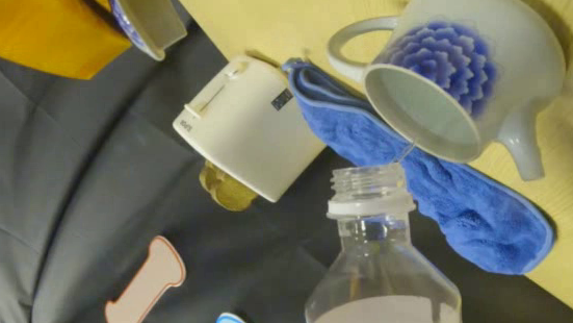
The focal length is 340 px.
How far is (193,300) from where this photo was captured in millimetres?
534

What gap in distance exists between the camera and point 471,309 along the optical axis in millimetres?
416

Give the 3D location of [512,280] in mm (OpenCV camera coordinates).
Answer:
(357, 214, 411)

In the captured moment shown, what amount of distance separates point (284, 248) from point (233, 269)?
9.7 centimetres

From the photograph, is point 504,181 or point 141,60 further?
point 141,60

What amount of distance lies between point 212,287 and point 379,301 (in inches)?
19.83

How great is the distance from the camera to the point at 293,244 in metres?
0.552

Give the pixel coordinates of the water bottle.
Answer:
(385, 319)

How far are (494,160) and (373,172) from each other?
0.613 feet

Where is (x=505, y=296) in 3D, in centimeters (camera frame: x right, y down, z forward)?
(34.2, 24.1, 40.3)

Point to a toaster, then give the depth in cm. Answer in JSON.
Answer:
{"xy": [250, 126], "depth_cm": 44.8}

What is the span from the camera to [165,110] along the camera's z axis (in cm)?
57.4

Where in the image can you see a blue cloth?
(478, 220)

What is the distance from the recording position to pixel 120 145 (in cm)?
54.8

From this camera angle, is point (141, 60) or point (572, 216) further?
point (141, 60)

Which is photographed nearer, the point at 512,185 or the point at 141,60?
the point at 512,185

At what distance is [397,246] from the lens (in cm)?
10.1

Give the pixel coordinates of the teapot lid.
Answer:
(142, 6)

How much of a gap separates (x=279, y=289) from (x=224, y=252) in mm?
116

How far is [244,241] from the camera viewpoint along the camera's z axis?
1.786 ft

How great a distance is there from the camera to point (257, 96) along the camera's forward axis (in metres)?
0.449
